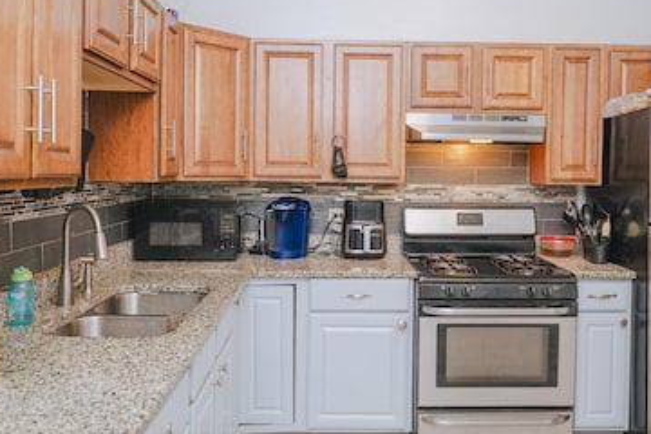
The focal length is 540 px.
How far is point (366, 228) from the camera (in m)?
2.854
